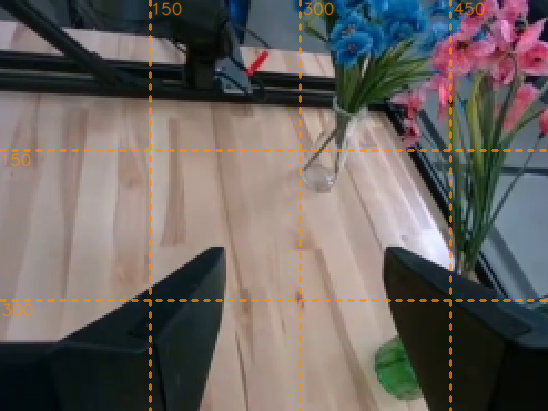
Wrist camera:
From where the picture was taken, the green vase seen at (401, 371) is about 39.6 centimetres away.
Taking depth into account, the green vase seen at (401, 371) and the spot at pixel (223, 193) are 31.3 centimetres apart.
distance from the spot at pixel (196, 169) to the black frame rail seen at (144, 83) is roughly 18.4 centimetres
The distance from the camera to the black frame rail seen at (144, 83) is 59.8 centimetres.
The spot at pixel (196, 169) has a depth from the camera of 53.9 centimetres.
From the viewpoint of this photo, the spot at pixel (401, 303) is 9.5 centimetres away.
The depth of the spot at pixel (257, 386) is 38.3 centimetres.
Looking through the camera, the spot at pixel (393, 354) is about 40.7 centimetres away.
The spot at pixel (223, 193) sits 52.4 centimetres from the camera.
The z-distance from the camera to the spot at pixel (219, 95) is 63.5 centimetres.
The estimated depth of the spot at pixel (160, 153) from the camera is 54.2 centimetres.
